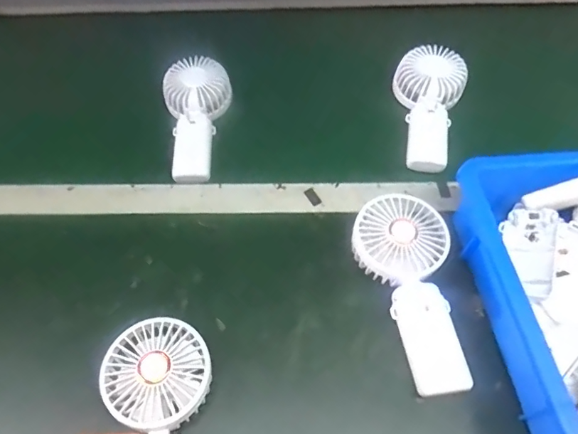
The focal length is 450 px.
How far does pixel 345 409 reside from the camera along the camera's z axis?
390mm

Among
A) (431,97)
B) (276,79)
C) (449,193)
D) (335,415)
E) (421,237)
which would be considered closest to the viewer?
(335,415)

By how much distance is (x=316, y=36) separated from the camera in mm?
748

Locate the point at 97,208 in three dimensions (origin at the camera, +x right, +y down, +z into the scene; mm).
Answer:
(-221, -10, 506)

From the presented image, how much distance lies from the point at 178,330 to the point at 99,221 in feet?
0.628

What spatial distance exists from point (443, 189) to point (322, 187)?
13.3 centimetres

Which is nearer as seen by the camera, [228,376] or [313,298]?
[228,376]

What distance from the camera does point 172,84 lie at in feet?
1.879

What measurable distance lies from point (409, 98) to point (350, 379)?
14.35 inches

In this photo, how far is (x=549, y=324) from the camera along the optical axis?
1.320 feet

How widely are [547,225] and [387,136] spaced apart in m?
0.379

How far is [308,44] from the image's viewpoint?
0.752 meters

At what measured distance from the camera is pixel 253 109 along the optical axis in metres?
0.779

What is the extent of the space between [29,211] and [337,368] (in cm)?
39.1

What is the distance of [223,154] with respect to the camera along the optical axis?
0.793 meters

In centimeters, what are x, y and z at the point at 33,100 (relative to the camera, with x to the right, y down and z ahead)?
(-35.3, -16.1, 59.6)

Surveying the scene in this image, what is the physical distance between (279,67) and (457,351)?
0.544 meters

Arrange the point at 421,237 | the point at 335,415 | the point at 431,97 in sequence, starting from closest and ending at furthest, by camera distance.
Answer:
the point at 335,415 → the point at 421,237 → the point at 431,97

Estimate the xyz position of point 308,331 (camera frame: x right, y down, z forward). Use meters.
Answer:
(0.018, 0.106, 0.421)

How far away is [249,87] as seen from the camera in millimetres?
766

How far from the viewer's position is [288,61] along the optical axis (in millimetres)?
758

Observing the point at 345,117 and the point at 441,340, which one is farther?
the point at 345,117

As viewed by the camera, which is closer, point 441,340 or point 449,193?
point 441,340
